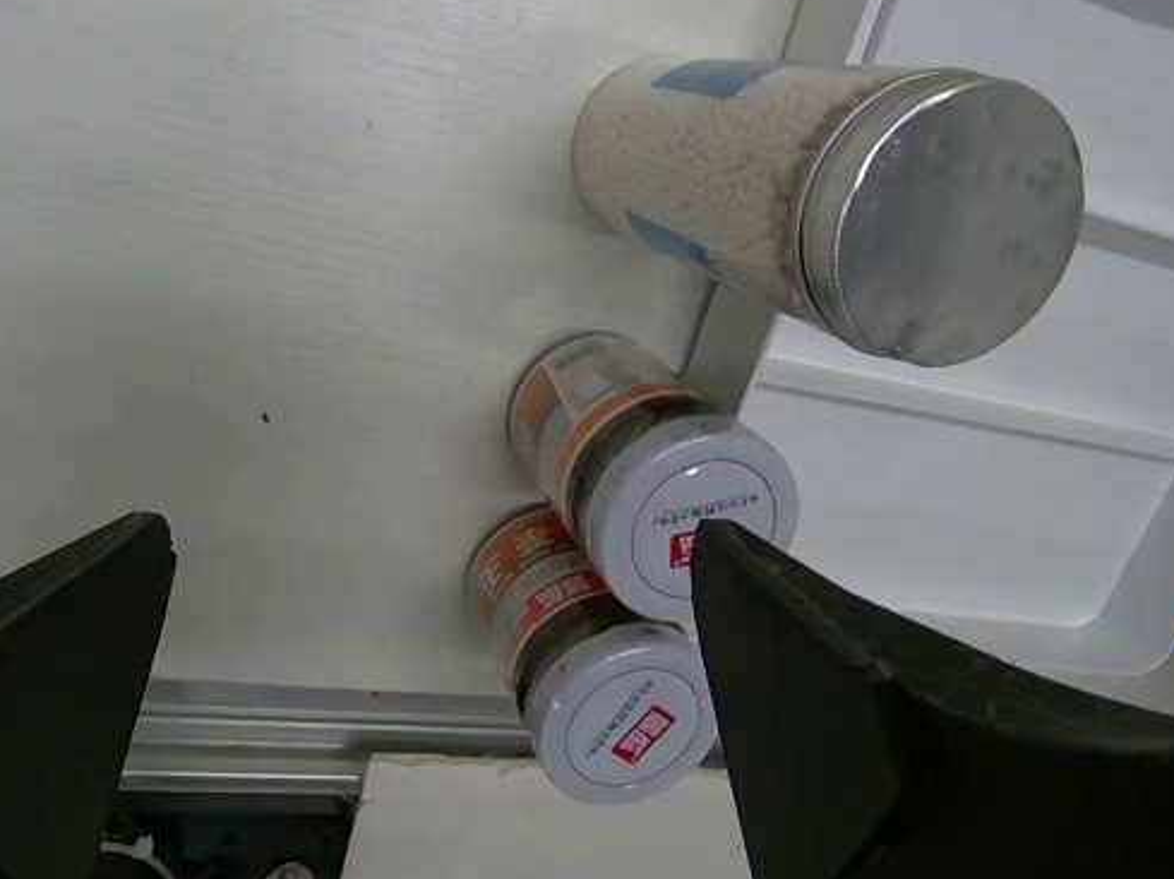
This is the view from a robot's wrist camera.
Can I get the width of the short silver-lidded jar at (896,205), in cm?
5.7 centimetres
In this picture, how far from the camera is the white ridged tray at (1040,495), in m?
0.413 metres
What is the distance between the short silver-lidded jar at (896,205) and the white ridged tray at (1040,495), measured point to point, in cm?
30.0 centimetres
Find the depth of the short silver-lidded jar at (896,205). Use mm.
179 millimetres
